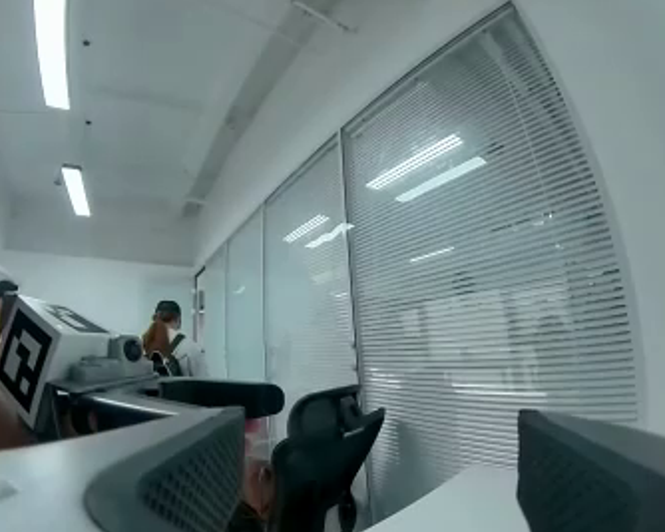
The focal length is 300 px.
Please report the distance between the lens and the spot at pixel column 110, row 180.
The camera is 455.6 centimetres from the spot at pixel column 110, row 180.
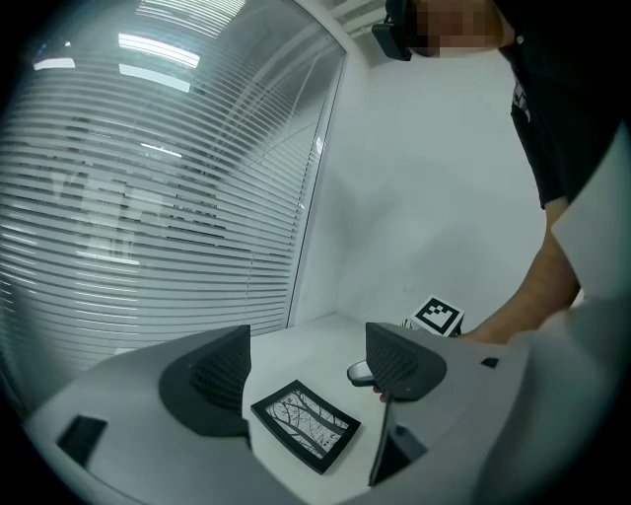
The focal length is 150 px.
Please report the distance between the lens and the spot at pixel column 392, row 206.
The camera is 58.7 centimetres from the spot at pixel column 392, row 206.
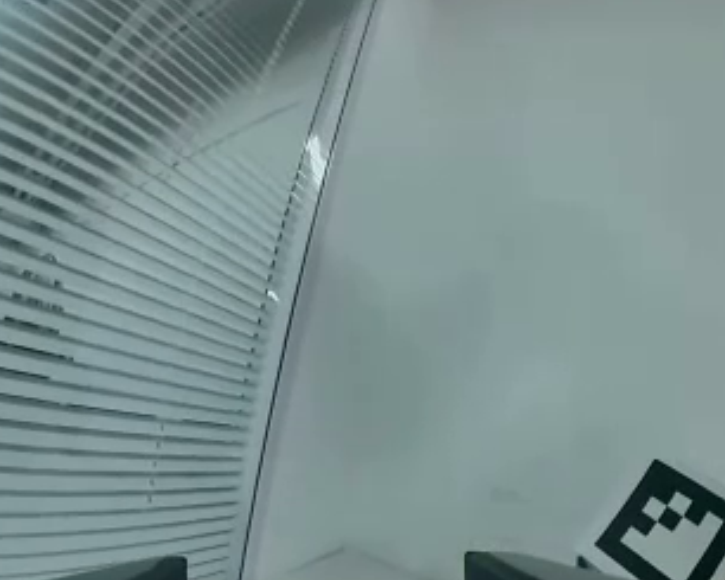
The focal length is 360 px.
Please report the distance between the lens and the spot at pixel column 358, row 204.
The camera is 71.9 centimetres from the spot at pixel column 358, row 204.
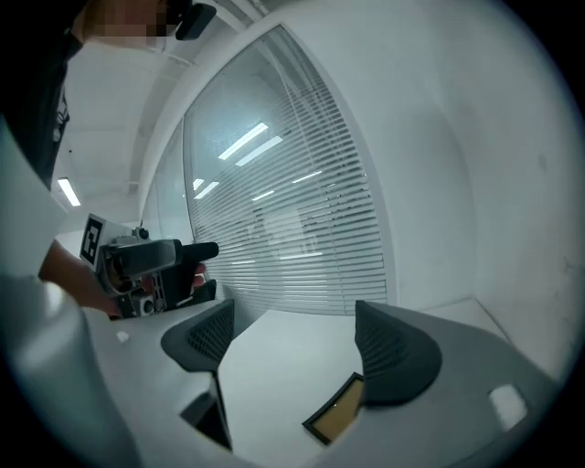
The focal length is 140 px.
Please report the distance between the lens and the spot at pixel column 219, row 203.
The camera is 74.5 centimetres from the spot at pixel column 219, row 203.
